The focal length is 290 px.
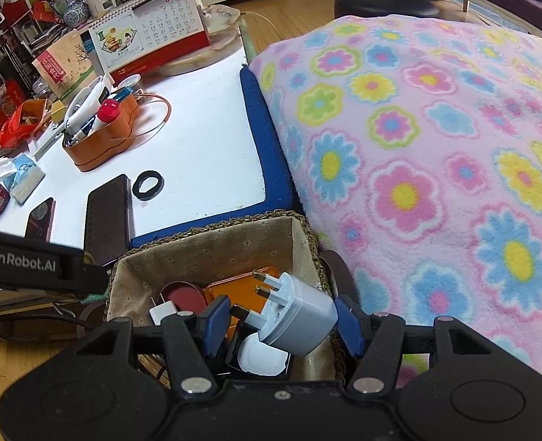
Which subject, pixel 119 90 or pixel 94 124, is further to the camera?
pixel 119 90

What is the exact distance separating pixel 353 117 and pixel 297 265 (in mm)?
166

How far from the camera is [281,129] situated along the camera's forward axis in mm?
375

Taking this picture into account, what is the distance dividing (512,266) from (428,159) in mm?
110

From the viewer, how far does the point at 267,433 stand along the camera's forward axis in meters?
0.04

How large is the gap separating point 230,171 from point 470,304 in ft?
1.04

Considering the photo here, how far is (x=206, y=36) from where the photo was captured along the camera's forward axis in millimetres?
576

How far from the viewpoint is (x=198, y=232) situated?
30.4cm

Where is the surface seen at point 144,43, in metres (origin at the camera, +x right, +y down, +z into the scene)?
(-0.284, -0.393, 0.522)

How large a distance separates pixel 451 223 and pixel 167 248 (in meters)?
0.27

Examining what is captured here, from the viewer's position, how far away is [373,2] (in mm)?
744

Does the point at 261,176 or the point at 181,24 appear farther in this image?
the point at 181,24

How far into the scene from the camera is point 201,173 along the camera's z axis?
0.39m

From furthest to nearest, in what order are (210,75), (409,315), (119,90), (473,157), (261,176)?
(210,75)
(119,90)
(261,176)
(473,157)
(409,315)

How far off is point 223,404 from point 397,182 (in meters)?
0.21

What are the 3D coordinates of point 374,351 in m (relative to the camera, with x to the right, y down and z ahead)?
(0.027, 0.035, 0.069)

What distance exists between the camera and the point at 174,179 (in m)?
0.40

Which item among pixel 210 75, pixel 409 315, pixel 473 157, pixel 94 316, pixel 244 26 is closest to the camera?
pixel 409 315

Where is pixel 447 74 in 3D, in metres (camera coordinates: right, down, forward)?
(0.203, -0.173, 0.267)

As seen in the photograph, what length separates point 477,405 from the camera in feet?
0.13

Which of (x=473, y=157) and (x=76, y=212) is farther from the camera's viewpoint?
(x=76, y=212)

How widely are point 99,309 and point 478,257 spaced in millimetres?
355

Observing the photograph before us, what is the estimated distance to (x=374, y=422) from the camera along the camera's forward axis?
0.142 feet
